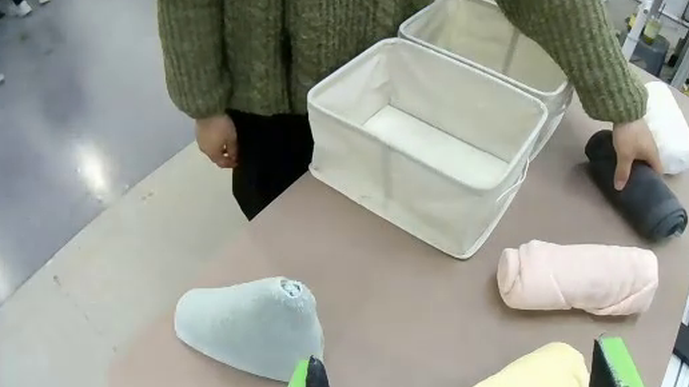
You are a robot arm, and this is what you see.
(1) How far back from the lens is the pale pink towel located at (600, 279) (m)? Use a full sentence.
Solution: In this image, the depth of the pale pink towel located at (600, 279) is roughly 0.576 m.
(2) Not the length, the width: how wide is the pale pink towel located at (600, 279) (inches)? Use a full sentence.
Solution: The estimated width of the pale pink towel located at (600, 279) is 3.2 in.
